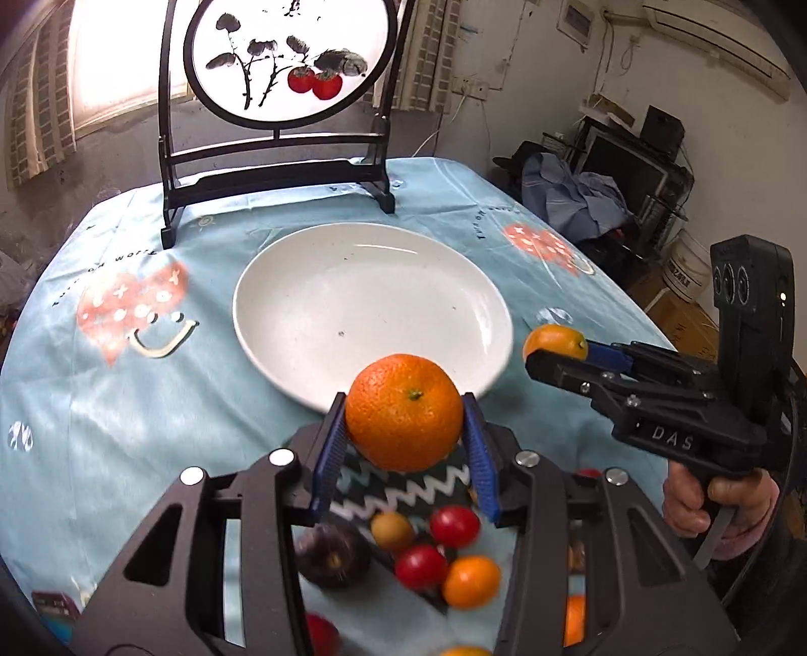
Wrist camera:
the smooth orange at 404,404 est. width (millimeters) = 41
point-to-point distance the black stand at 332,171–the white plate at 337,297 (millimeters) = 267
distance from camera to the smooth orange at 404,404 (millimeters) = 100
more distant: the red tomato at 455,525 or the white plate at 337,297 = white plate
